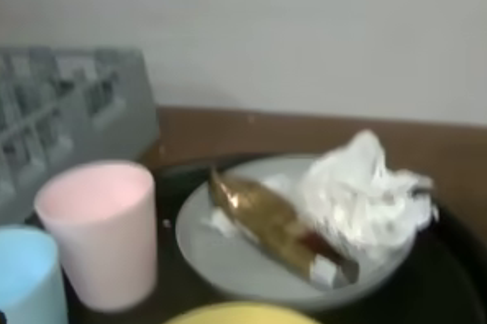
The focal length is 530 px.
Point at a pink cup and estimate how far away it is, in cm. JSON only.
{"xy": [94, 202], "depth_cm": 38.3}
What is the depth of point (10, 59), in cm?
68.5
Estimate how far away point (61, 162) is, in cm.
47.0
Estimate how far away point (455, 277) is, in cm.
37.3
